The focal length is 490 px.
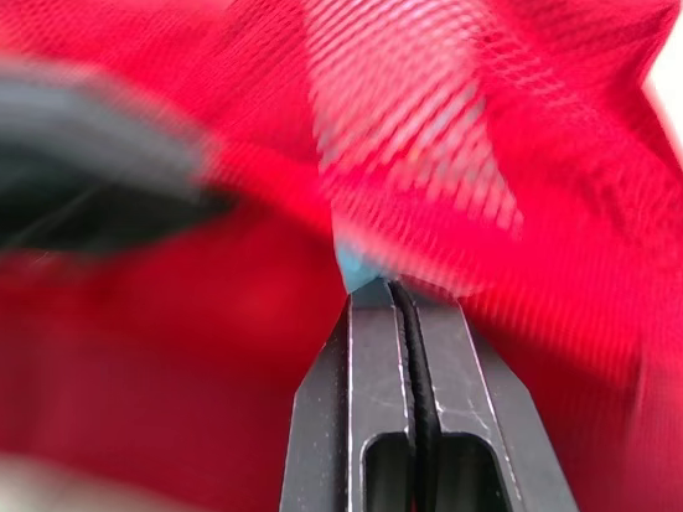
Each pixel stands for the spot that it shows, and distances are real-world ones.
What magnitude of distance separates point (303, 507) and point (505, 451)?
0.081 ft

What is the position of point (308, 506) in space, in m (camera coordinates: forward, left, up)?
(0.052, 0.004, -0.028)

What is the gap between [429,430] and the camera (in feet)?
0.196

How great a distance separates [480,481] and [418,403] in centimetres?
1.2

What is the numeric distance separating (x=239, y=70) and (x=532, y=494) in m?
0.108

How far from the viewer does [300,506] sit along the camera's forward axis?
5.2 centimetres

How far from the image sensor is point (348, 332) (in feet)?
0.226

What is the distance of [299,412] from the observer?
0.061 m

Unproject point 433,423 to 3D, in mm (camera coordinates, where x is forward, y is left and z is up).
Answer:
(60, -12, -21)

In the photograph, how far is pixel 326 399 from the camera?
0.205ft

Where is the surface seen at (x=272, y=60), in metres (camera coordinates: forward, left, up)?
(0.112, 0.016, 0.046)

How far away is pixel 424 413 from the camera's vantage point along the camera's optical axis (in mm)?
62

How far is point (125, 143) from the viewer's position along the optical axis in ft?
0.273

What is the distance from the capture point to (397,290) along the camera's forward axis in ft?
0.248

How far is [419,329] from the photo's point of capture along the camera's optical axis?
0.229 ft

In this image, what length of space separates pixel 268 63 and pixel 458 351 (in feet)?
0.266
